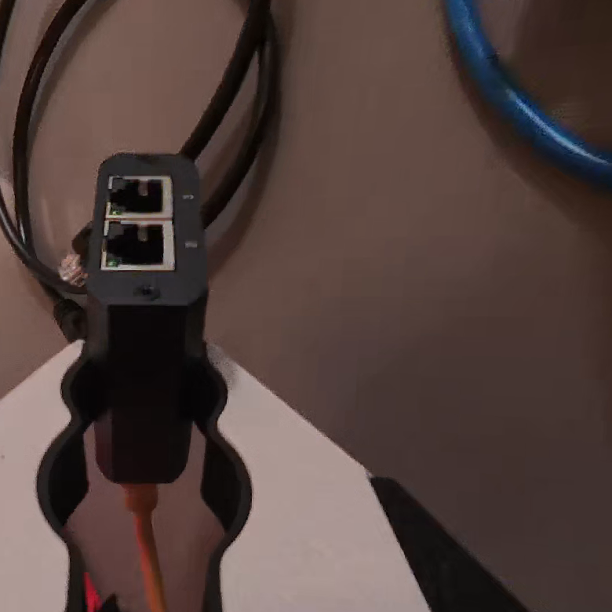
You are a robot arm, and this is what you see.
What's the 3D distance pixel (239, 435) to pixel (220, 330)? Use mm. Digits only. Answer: 108
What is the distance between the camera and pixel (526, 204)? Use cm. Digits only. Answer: 16.3
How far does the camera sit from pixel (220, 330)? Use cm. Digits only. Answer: 20.8
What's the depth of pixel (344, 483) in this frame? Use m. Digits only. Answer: 0.095
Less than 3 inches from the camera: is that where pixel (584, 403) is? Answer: no
